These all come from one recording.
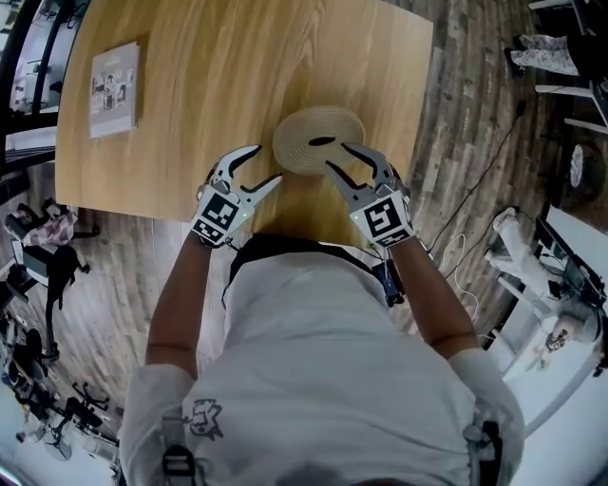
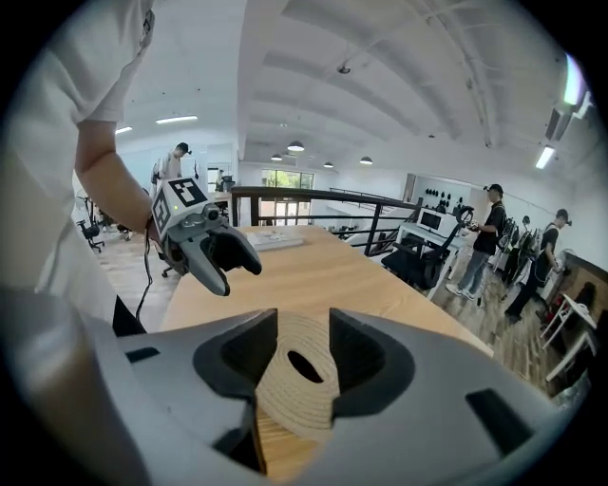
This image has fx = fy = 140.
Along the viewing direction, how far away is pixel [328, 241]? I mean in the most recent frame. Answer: Pixel [328, 241] sits about 32.8 inches away.
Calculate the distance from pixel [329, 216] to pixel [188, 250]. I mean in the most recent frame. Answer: It's about 51.9 inches.
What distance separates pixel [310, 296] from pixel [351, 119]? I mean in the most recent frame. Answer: About 219.5 inches.
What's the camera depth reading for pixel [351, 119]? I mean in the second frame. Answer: Depth: 148.5 inches.
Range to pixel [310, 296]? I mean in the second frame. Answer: Looks like 16.2 inches.
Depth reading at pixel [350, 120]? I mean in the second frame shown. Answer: Estimated at 150.9 inches.
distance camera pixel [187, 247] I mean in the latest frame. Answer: It's about 6.6 inches away.
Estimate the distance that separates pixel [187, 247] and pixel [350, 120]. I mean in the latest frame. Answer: Straight line: 224.6 inches.
